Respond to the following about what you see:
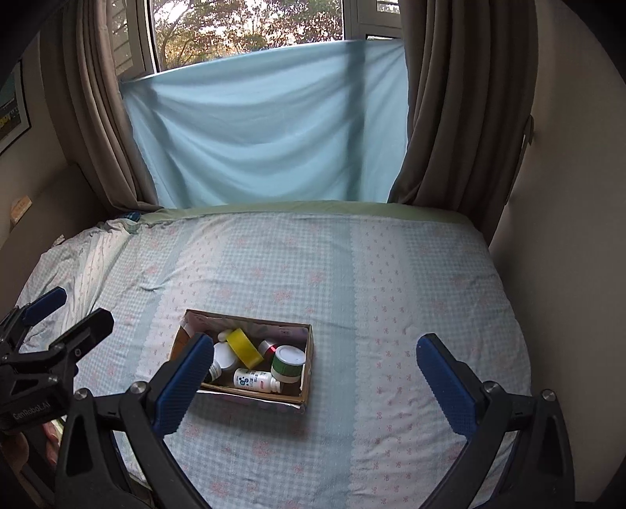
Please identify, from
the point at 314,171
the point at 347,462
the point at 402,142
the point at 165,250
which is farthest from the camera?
the point at 314,171

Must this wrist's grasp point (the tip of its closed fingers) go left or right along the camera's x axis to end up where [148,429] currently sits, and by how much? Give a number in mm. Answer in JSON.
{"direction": "left", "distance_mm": 51}

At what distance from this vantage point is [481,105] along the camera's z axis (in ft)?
1.652

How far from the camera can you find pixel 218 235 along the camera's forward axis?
82.1 cm

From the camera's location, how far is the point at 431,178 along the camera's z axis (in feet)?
2.481

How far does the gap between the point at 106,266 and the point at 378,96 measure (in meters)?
1.299

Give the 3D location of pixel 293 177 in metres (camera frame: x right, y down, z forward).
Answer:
(-0.091, -0.420, 1.056)

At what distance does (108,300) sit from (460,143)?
1408 mm

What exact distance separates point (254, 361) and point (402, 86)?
3.388 ft

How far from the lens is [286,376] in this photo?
0.459m

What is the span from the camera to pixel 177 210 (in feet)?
3.128

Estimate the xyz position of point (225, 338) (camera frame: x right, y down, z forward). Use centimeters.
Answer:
(-20.6, 16.5, 52.6)

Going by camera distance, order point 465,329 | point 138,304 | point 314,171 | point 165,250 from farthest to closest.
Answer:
point 314,171 > point 165,250 > point 138,304 > point 465,329

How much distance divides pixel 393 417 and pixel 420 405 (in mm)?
70

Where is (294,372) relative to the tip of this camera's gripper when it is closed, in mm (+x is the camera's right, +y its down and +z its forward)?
(-40, 175, 330)

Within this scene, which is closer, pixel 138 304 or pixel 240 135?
pixel 138 304

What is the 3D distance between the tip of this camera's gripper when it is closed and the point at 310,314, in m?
0.487

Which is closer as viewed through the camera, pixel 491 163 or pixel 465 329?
pixel 465 329

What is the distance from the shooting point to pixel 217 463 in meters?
0.369

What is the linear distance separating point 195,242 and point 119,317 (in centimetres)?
40.7

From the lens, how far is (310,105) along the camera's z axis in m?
0.793

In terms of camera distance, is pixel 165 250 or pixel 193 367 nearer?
pixel 193 367

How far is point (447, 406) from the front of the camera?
0.077 meters

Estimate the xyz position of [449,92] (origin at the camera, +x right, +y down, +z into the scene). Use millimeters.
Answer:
(410, -528, 489)

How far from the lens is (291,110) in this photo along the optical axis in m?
0.811

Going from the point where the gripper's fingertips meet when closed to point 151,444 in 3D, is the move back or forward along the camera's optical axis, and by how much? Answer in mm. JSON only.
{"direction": "back", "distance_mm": 86}

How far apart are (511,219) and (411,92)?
617 mm
